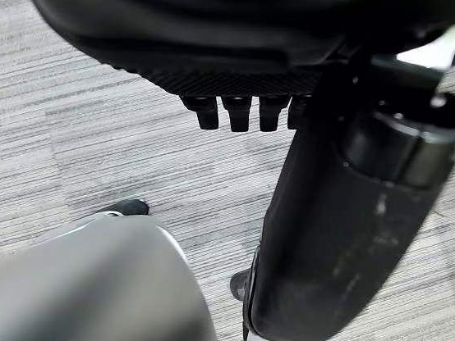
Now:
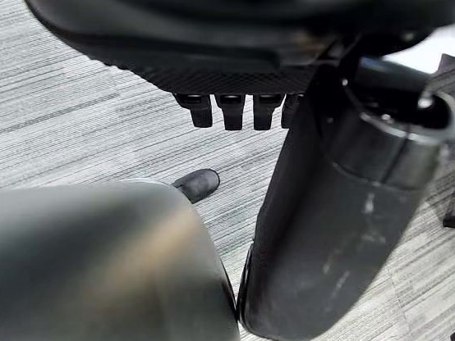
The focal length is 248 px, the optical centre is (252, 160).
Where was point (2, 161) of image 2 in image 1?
[137, 103]
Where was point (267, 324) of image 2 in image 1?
on the gripper
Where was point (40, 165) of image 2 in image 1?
[166, 110]
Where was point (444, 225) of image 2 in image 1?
out of view
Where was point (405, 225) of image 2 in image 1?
on the gripper
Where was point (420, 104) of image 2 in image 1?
on the gripper
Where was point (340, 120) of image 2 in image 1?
on the gripper
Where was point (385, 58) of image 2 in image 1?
moved
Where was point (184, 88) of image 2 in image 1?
on the gripper
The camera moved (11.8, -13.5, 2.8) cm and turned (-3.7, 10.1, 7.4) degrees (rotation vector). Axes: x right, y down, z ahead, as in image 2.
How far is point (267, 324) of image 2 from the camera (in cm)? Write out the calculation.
In image 1: it moves with the camera, so can't triangulate
Depth ~ 7.8 cm
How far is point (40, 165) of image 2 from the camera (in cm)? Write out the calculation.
In image 1: (166, 110)
Lens distortion: small
Without the rotation = (166, 110) rotated by (3.7, -10.1, -7.4) degrees = (104, 104)
Disparity in x = 104 - 40 = 64 px
Pixels from centre = 104 - 252 = -148 px
Depth = (focal length * move right - pixels from centre * move ahead) / disparity = (248 * 11.8 - (-148) * 2.8) / 64 = (2926.4 - (-414.4)) / 64 = 3340.8 / 64 = 52.2 cm
